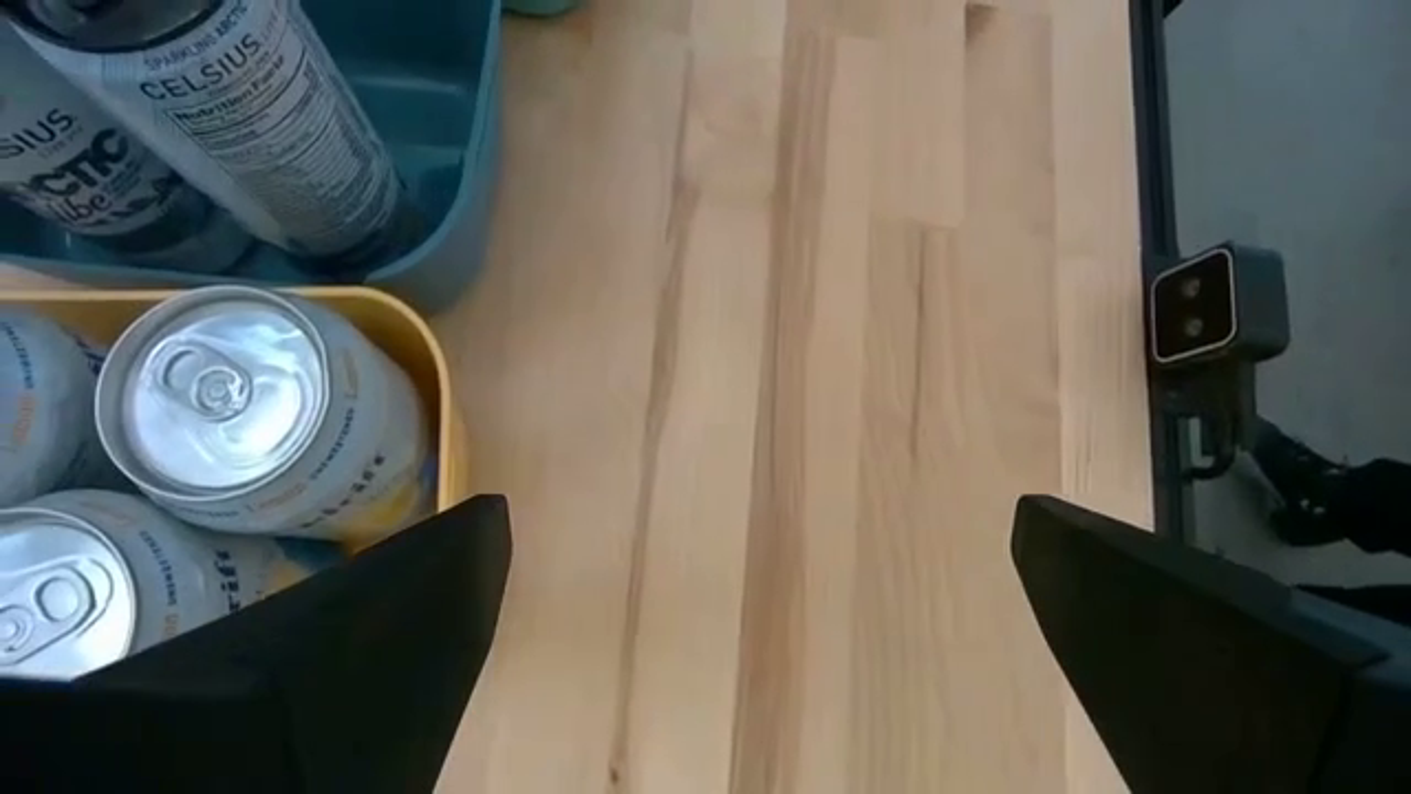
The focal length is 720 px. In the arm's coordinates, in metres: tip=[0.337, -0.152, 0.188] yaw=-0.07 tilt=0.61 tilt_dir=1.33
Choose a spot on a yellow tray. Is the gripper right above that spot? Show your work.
Yellow tray: pixel (95, 312)
Where the gripper would land: (681, 565)
Error right in the image ≈ -0.188 m
Error up in the image ≈ 0.072 m
Image right, in the arm's axes = (cos(yaw), sin(yaw)) = (cos(-0.07), sin(-0.07)) = (0.998, -0.070)
Image up, in the arm's axes = (-sin(yaw), cos(yaw)) = (0.070, 0.998)
Move = error right × image right + error up × image up = -0.188 × (0.998, -0.070) + 0.072 × (0.070, 0.998) = (-0.183, 0.085) m
Target = tip + move = (0.337, -0.152) + (-0.183, 0.085) = (0.154, -0.067) m
Distance to move = √((-0.183)² + 0.085²) = 0.202 m
Lined up (within 0.02 m)? 0.202 ≥ 0.02, so no
